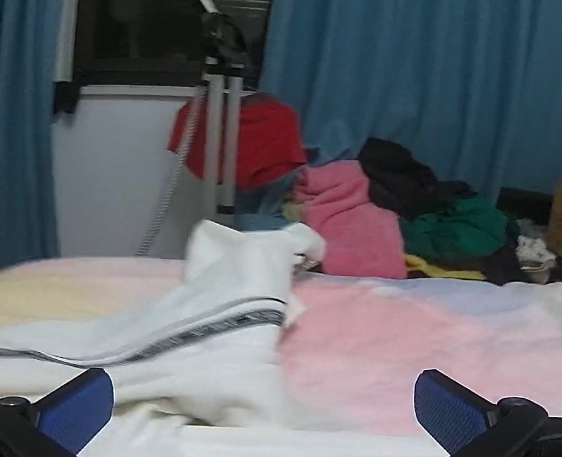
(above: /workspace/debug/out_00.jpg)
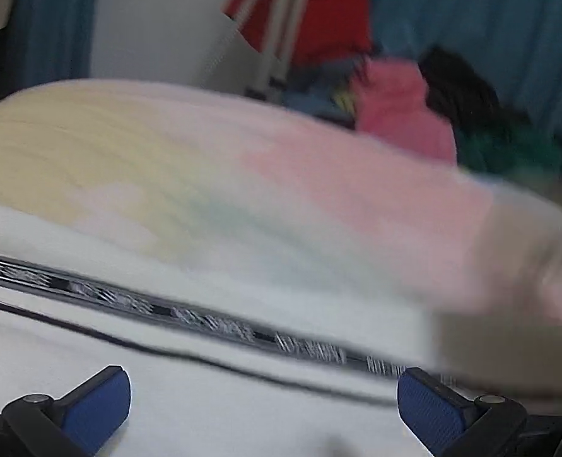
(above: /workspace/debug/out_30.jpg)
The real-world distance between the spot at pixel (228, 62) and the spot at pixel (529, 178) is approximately 1.09 m.
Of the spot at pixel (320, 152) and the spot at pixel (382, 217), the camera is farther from the spot at pixel (320, 152).
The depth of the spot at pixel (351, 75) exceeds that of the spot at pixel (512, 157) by 0.25 m.
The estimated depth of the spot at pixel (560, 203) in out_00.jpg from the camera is 1.45 m.
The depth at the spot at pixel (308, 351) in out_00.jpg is 0.58 m.
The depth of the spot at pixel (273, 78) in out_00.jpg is 1.57 m.
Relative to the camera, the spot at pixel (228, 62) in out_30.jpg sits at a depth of 1.62 m.
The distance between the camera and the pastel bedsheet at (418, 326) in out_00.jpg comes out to 0.64 m.
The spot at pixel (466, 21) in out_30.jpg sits 1.42 m from the camera.
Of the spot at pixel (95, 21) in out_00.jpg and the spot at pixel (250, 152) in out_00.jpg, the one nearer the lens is the spot at pixel (250, 152) in out_00.jpg.
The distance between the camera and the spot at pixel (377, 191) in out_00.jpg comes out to 1.48 m.
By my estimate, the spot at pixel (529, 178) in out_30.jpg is 1.09 m from the camera.
